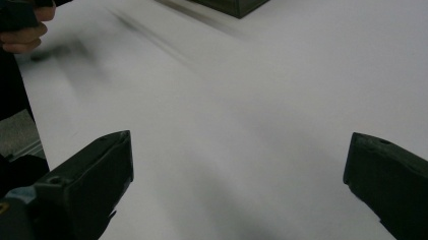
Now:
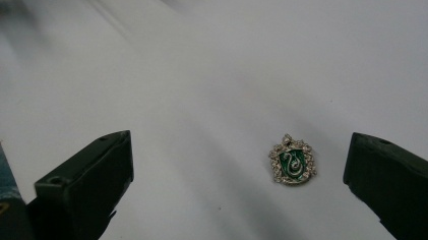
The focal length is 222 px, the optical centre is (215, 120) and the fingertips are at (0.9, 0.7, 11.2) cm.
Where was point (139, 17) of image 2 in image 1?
[200, 47]
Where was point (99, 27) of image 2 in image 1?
[157, 59]
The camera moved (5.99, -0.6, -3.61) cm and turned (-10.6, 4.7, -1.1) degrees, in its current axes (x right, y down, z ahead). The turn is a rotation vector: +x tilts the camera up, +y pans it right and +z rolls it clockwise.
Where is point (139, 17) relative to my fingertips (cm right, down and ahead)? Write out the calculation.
In image 1: (200, 47)
Lens distortion: small
Corrected for the turn = (200, 47) rotated by (10.6, -4.7, 1.1) degrees = (181, -4)
Shift in x = 181 - 139 = 42 px
Pixels from centre = 181 - 215 = -34 px
Depth = (focal length * move right - pixels from centre * move ahead) / shift = (222 * 5.99 - (-34) * (-3.61)) / 42 = (1329.78 - 122.74) / 42 = 1207.04 / 42 = 28.7 cm
Right of the camera = (x - centre x) * depth / focal length = (139 - 215) * 28.7 / 222 = -9.8 cm
Down from the camera = (y - centre y) * depth / focal length = (17 - 120) * 28.7 / 222 = -13.3 cm
Offset = (right, down, depth) - fingertips = (-9.8, -13.3, 28.7) - (0.9, 0.7, 11.2) = (-10.7, -14.0, 17.5) cm
Between the fingers? no
